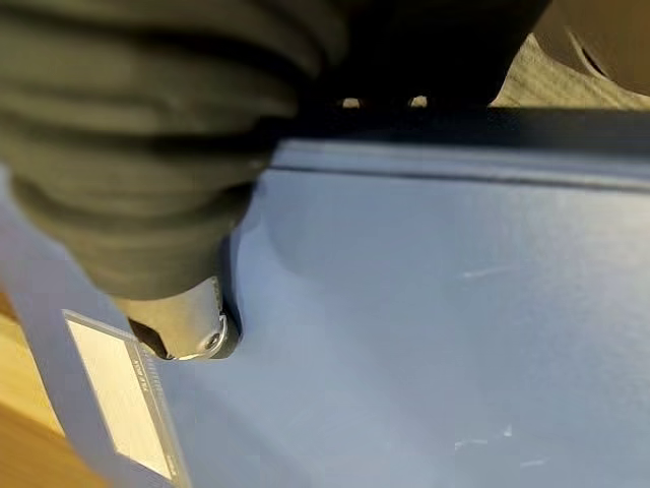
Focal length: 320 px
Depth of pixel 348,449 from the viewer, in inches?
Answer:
About 4.2 in.
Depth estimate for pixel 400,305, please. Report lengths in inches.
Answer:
About 2.9 in.
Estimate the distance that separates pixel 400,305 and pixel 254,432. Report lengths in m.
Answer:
About 0.084 m.
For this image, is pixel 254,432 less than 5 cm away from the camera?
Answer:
No.
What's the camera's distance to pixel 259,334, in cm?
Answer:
About 9.7 cm.
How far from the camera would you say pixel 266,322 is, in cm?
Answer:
About 9.4 cm.
